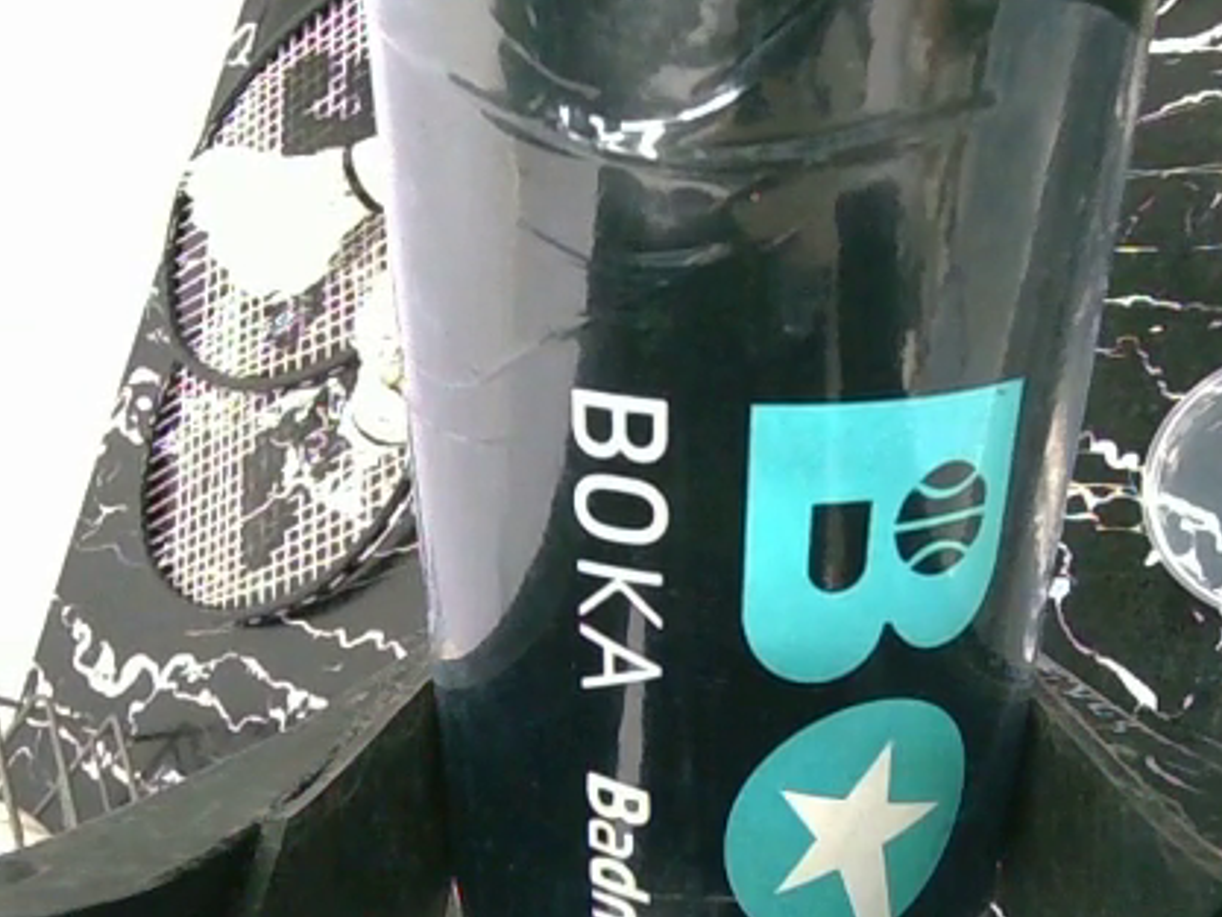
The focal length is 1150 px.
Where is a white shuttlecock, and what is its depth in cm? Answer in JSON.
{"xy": [273, 212], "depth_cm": 45.4}
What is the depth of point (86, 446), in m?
0.629
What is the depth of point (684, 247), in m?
0.077
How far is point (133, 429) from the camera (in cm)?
61.1
